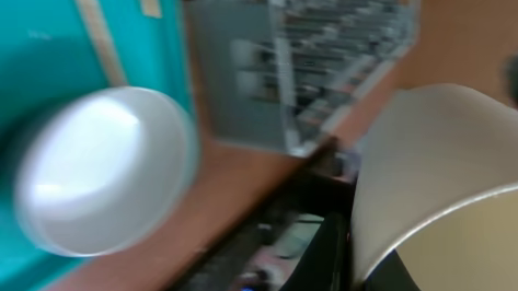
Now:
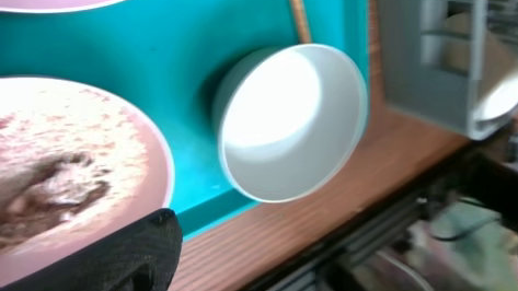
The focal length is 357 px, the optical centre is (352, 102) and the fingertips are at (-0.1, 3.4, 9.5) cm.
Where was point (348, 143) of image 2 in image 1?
[176, 182]
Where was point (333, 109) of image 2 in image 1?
[157, 150]
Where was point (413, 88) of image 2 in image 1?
[237, 120]
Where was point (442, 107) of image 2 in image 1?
[264, 133]
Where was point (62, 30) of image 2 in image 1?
out of view
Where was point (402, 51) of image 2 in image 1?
[223, 88]
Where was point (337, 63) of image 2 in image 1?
[156, 104]
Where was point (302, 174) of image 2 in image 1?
[130, 220]
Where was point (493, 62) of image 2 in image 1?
[301, 89]
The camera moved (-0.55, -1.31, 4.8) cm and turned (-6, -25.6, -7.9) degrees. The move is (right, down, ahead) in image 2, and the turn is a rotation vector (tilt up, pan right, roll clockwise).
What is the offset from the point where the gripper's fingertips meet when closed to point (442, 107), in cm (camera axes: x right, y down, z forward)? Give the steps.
Same point in image 1: (264, 133)
Lens distortion: small
Without the rotation = (264, 133) rotated by (6, 25.6, 7.9) degrees = (425, 94)
Disparity in x = 425 − 442 = -17 px
Pixels from centre = 425 − 352 = 73 px
Depth = (focal length × move right − pixels from centre × move ahead) / disparity = (357 × (-0.55) − 73 × 4.8) / (-17) = (-196.35 − 350.4) / (-17) = -546.75 / (-17) = 32.2 cm
Right of the camera = (x − centre x) × depth / focal length = (442 − 352) × 32.2 / 357 = 8.1 cm
Down from the camera = (y − centre y) × depth / focal length = (107 − 102) × 32.2 / 357 = 0.5 cm
Offset = (right, down, depth) − fingertips = (8.1, 0.5, 32.2) − (-0.1, 3.4, 9.5) = (8.2, -2.9, 22.7) cm
Between the fingers? no
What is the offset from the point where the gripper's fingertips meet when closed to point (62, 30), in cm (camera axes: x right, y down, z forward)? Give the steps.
Same point in image 1: out of view, so can't triangulate
Estimated depth ≈ 18.5 cm
Right of the camera ≈ -15.2 cm
Down from the camera ≈ -3.8 cm
Offset = (right, down, depth) − fingertips = (-15.2, -3.8, 18.5) − (-0.1, 3.4, 9.5) = (-15.1, -7.2, 9.0) cm
Between the fingers? no
